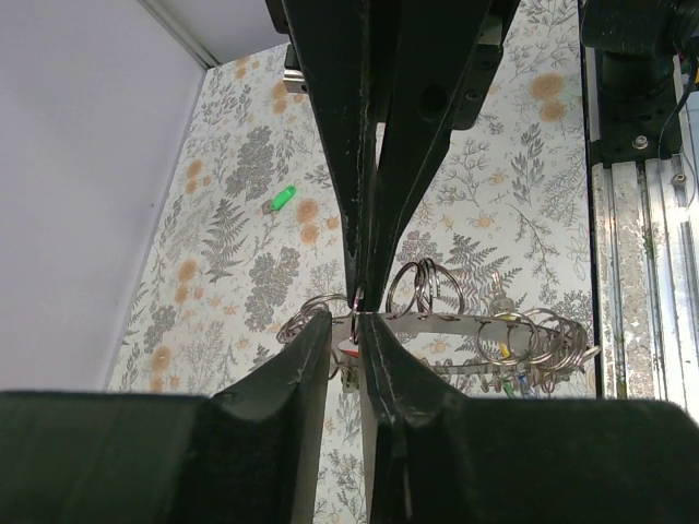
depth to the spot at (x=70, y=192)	27 inches
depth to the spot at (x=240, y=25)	33 inches
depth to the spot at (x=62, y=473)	1 inch
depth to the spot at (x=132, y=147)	31 inches
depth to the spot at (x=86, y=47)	28 inches
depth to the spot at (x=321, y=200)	25 inches
